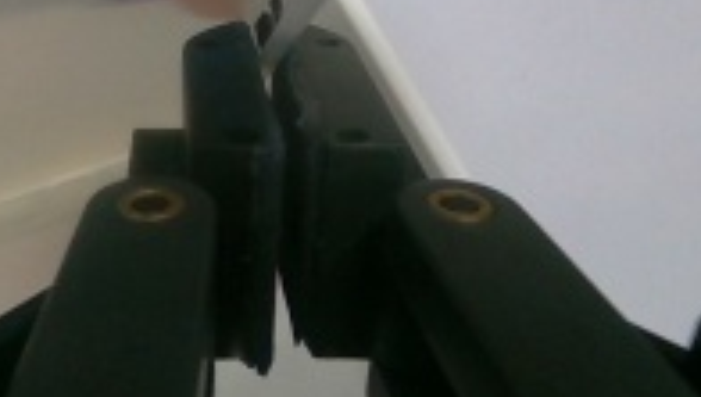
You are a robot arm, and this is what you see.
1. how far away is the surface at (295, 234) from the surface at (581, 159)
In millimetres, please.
138 mm
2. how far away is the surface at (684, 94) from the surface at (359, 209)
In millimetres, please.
163 mm
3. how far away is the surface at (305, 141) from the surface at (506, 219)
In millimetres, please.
23 mm
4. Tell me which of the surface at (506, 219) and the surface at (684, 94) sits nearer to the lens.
the surface at (506, 219)
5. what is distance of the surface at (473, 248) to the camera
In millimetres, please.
78 mm
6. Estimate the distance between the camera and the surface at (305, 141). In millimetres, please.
90 mm
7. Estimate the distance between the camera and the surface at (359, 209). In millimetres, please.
89 mm
